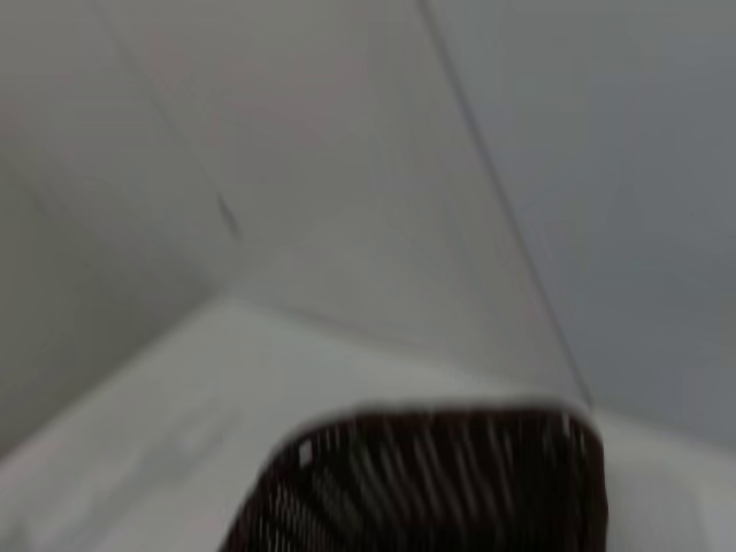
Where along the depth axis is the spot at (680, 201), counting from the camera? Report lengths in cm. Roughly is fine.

I'd say 39 centimetres.

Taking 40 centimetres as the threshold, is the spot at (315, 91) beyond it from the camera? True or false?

true

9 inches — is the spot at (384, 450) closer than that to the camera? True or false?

false

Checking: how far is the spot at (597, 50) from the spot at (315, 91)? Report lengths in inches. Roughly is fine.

Close to 10 inches.

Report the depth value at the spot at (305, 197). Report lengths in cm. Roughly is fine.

About 66 centimetres from the camera.

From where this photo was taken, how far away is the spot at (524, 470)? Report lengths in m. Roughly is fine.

The camera is 0.48 metres from the spot at (524, 470).

